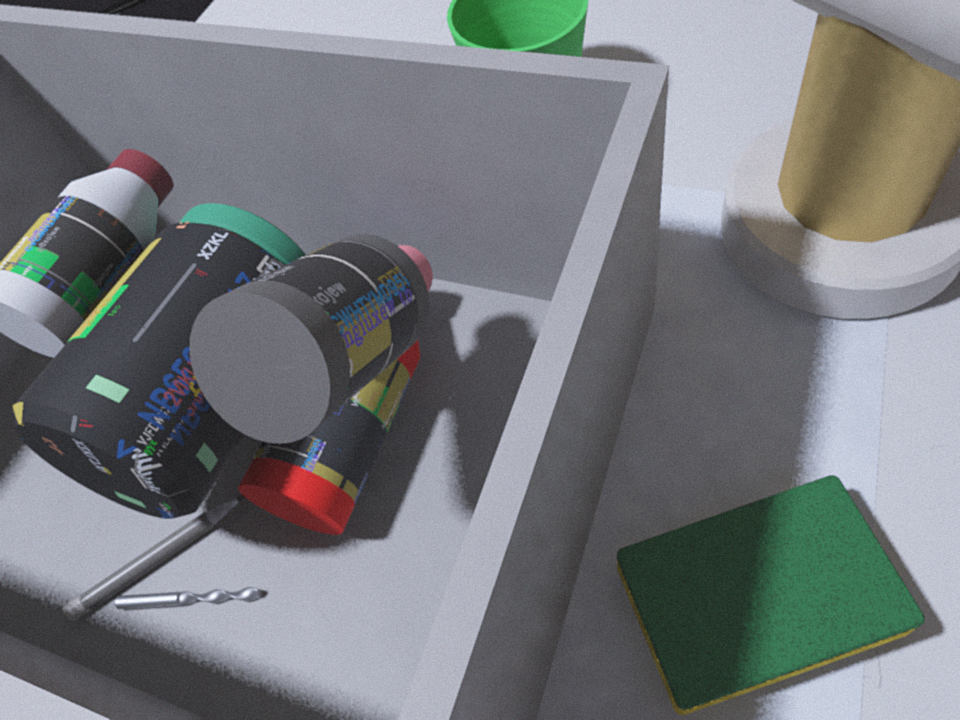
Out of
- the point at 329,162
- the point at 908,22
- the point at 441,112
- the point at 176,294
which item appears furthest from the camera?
the point at 329,162

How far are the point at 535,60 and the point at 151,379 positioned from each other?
0.693ft

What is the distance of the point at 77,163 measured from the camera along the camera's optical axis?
51.3 cm

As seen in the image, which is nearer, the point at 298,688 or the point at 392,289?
the point at 392,289

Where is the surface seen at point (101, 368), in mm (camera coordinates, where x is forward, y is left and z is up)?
(315, 156, -4)

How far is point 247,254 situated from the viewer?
0.359m

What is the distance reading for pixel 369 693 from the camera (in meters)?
0.362

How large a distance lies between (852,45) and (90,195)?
353 mm

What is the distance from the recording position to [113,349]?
1.053 feet

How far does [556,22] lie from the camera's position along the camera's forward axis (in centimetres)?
52.2

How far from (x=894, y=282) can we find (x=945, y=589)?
0.154 meters

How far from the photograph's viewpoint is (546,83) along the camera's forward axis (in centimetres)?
32.5

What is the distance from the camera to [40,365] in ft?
1.650

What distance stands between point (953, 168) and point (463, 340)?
0.965 ft

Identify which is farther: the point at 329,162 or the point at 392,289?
the point at 329,162

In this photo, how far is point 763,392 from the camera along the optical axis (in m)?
0.414

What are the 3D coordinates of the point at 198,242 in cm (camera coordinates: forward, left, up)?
(35.6, 13.1, 5.5)

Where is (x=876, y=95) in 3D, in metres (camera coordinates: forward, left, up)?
(0.338, -0.176, 0.117)

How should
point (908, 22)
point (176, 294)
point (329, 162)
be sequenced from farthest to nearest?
point (329, 162)
point (176, 294)
point (908, 22)

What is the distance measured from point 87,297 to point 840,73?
36.0 cm

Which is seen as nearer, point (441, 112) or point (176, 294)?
point (176, 294)

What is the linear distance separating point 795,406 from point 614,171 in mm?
194

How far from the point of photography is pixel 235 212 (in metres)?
0.373
